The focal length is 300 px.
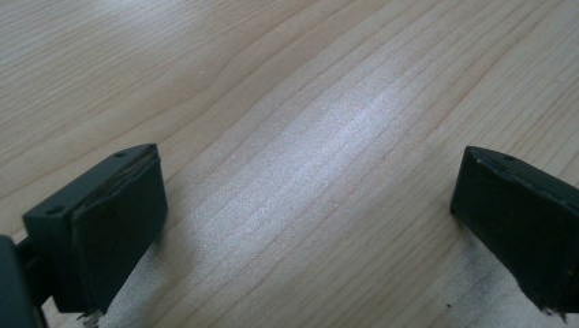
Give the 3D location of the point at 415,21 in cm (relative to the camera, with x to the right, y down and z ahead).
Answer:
(5.7, -6.5, 13.4)

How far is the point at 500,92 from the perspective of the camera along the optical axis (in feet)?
0.396

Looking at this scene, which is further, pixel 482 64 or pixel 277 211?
pixel 482 64

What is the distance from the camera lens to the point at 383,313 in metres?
0.089

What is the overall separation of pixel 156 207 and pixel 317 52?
88mm

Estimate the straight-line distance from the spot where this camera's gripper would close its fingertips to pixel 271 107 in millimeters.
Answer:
22

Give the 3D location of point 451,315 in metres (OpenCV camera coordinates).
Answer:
(0.049, 0.046, 0.089)

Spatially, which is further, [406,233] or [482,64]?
[482,64]

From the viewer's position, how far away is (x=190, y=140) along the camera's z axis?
4.28 inches

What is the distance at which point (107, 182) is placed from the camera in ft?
0.216

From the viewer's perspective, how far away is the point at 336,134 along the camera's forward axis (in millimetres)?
111

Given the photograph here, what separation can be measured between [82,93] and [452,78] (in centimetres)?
14.9

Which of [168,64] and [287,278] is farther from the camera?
[168,64]

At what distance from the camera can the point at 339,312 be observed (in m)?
0.089

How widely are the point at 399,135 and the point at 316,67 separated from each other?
4.4cm

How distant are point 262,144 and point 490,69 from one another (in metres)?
0.102

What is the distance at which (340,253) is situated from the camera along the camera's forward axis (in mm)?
95

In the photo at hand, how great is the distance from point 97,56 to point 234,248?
9.8 cm

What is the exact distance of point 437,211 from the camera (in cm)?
10.1

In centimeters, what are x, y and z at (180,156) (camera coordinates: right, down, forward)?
(-3.9, -0.3, 10.6)

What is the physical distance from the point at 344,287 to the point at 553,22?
0.154 metres

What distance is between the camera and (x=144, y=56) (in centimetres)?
12.2

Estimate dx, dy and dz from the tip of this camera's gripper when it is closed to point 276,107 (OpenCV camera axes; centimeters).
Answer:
(-1.0, -1.7, 0.7)

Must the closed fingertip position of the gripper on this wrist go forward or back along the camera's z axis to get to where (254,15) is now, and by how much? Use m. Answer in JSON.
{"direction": "forward", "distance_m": 0.025}

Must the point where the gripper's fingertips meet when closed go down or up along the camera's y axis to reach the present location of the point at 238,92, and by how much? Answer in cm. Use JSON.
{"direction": "up", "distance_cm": 2.4}
